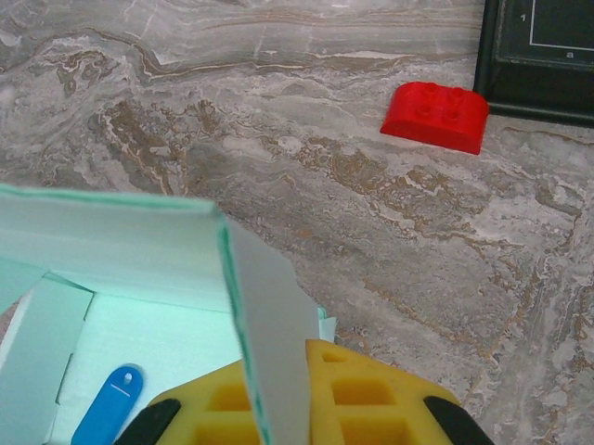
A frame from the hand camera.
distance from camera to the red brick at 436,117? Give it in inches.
8.6 in

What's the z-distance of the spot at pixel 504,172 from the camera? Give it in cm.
22.1 cm

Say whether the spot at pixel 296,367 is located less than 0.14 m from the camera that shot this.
yes

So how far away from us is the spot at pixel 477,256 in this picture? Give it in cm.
20.4 cm

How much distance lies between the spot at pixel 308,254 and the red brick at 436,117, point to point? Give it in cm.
11.4 cm

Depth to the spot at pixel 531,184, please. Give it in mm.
217 mm

